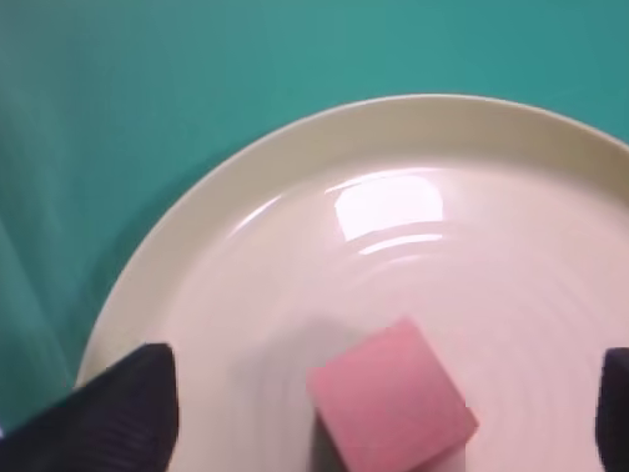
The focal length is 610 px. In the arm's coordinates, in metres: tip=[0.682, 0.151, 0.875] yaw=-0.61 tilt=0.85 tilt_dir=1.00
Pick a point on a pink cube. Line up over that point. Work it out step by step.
Pink cube: at (390, 406)
Going straight down, the gripper lands at: (385, 358)
Gap right in the image ≈ 0.002 m
Gap up in the image ≈ -0.011 m
Image right, in the arm's axes = (cos(yaw), sin(yaw)) = (cos(-0.61), sin(-0.61)) = (0.820, -0.573)
Image up, in the arm's axes = (-sin(yaw), cos(yaw)) = (0.573, 0.820)
Move = gap right × image right + gap up × image up = 0.002 × (0.820, -0.573) + (-0.011) × (0.573, 0.820) = (-0.005, -0.010) m
Target = tip + move = (0.682, 0.151) + (-0.005, -0.010) = (0.677, 0.141) m
Length of the move = √((-0.005)² + (-0.010)²) = 0.011 m
Already lined up (within 0.02 m)? 0.011 < 0.02, so yes
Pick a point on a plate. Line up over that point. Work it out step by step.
Plate: at (549, 177)
Going straight down, the gripper lands at: (385, 358)
Gap right in the image ≈ 0.055 m
Gap up in the image ≈ 0.066 m
Image right, in the arm's axes = (cos(yaw), sin(yaw)) = (cos(-0.61), sin(-0.61)) = (0.820, -0.573)
Image up, in the arm's axes = (-sin(yaw), cos(yaw)) = (0.573, 0.820)
Move = gap right × image right + gap up × image up = 0.055 × (0.820, -0.573) + 0.066 × (0.573, 0.820) = (0.083, 0.023) m
Target = tip + move = (0.682, 0.151) + (0.083, 0.023) = (0.765, 0.174) m
Length of the move = √(0.083² + 0.023²) = 0.086 m
Already lined up (within 0.02 m)? 0.086 ≥ 0.02, so no
